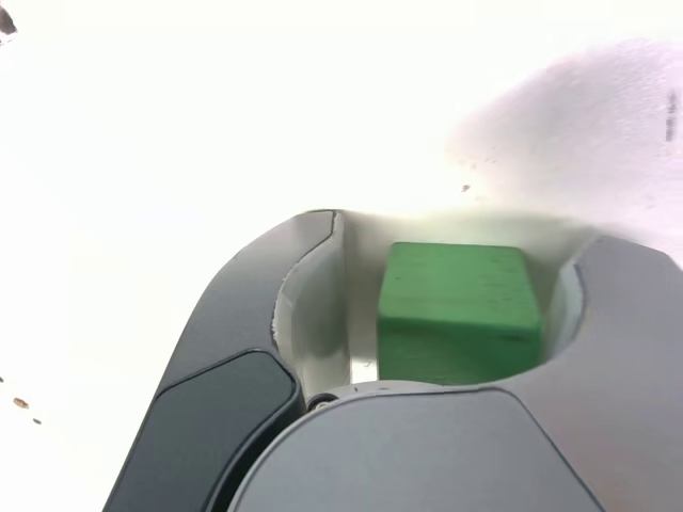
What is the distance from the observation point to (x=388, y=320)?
0.350 feet

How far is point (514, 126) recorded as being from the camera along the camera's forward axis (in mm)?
111

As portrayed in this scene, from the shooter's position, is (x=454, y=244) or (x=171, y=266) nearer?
(x=454, y=244)

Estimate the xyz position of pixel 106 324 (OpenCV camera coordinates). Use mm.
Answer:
(-108, 32, 193)

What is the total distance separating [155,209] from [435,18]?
11.2 cm

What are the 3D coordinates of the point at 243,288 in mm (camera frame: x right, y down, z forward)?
(-20, 7, 89)

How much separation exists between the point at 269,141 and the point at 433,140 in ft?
0.16

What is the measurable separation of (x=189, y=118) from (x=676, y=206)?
0.14 m

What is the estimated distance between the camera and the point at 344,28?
108 millimetres

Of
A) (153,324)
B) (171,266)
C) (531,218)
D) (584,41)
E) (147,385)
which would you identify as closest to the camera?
(584,41)

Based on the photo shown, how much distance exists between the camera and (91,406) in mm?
234

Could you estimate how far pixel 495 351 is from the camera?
102mm

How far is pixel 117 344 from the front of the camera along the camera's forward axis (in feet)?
0.65

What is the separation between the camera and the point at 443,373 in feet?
0.36

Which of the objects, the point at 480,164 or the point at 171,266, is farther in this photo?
the point at 171,266

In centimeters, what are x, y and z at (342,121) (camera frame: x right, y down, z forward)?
(0.1, -3.9, 12.1)

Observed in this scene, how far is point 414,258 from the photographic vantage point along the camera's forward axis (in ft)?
0.41

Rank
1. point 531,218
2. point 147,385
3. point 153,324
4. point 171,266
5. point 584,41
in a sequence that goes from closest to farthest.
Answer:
point 584,41
point 531,218
point 171,266
point 153,324
point 147,385

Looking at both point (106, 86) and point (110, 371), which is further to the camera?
point (110, 371)

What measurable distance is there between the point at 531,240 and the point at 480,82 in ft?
0.16

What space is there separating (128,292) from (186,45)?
0.11 m

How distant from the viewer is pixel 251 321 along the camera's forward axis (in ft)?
0.26
